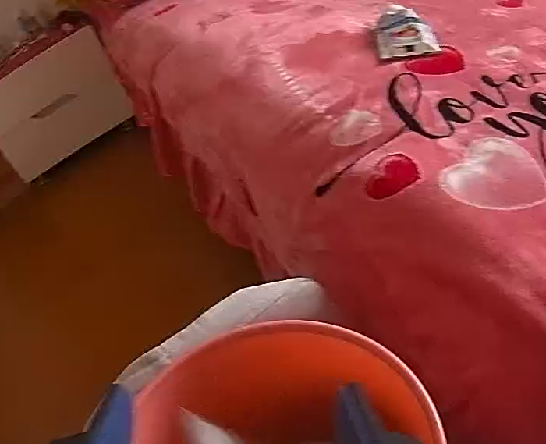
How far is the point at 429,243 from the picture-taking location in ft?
1.206

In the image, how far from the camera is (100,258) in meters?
1.284

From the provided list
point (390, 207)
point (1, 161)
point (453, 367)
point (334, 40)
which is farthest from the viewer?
point (1, 161)

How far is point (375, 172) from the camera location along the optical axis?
444 mm

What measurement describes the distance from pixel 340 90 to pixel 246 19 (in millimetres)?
437

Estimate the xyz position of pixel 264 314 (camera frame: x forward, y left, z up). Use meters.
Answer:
(0.387, 0.006, -0.075)

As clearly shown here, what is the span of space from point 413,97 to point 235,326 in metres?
0.333

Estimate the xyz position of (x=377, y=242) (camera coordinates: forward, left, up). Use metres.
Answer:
(0.413, -0.091, -0.017)

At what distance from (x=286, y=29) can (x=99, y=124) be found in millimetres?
1081

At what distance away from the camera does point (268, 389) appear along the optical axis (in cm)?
33.3

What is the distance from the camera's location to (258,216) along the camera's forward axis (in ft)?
2.236

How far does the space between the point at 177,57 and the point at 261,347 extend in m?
0.748

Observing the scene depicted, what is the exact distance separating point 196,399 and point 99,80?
59.77 inches

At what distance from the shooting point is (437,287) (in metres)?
0.355

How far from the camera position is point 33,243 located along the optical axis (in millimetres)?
1451

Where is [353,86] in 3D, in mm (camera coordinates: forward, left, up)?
(582, -102, 171)

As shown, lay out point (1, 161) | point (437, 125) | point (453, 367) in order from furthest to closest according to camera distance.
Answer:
point (1, 161) → point (437, 125) → point (453, 367)

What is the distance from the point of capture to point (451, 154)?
427 millimetres

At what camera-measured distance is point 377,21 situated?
0.738 m

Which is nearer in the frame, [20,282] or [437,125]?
[437,125]

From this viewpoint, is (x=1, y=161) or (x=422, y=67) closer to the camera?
(x=422, y=67)

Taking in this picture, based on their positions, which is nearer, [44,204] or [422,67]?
[422,67]

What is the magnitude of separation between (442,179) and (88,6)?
157.8 centimetres
